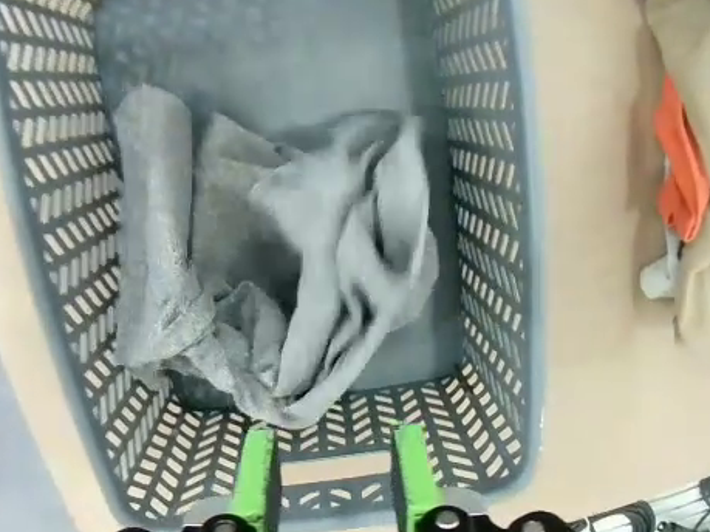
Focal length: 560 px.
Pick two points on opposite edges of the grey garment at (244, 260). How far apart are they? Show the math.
Actual size ≈ 16.7 cm
Opposite edges: (125, 245), (432, 284)
Apparent size = √((432 − 125)² + (284 − 245)²) = 309 px
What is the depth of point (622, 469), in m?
0.415
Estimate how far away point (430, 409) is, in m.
0.344
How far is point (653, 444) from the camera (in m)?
0.408
